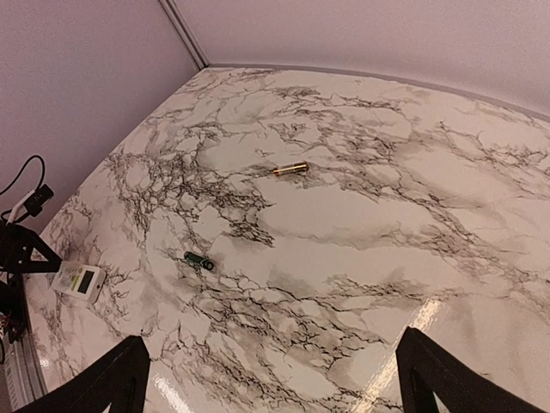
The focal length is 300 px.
Which sideways direction, as seen in the image, moves the gripper away from the white remote control at 77,280? Return JSON. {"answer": "right"}
So in this shot, is the white remote control at 77,280 right or left of the copper battery at 301,167? Return JSON. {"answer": "left"}
Which direction in the image, down or up, should the copper battery at 301,167 be moved toward the white remote control at 77,280? Return JSON. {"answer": "down"}
